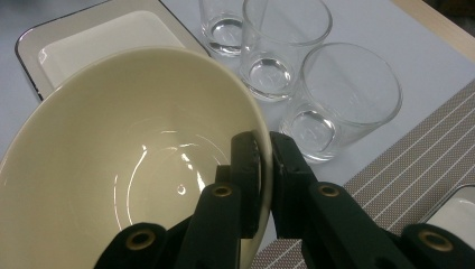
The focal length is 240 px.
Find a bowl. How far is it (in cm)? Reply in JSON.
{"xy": [119, 148], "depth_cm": 14.1}
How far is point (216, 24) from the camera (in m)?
0.28
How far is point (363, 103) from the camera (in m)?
0.20
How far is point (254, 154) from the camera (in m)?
0.08
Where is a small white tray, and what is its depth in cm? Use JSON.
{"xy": [121, 25], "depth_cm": 27.7}
